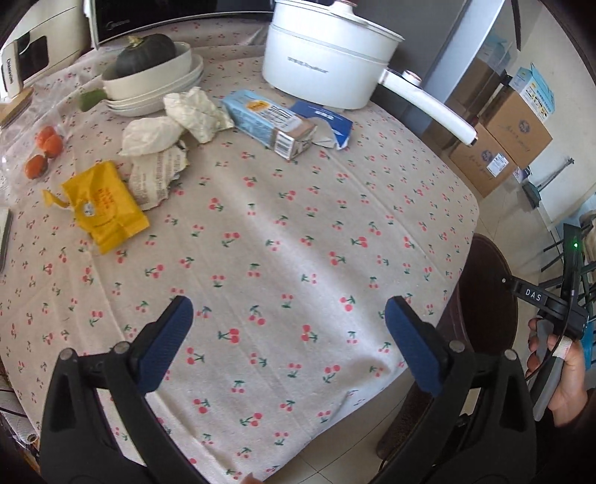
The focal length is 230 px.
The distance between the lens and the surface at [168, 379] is 5 inches.
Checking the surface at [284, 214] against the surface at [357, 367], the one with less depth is the surface at [357, 367].
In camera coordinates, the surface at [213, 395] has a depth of 6 inches.
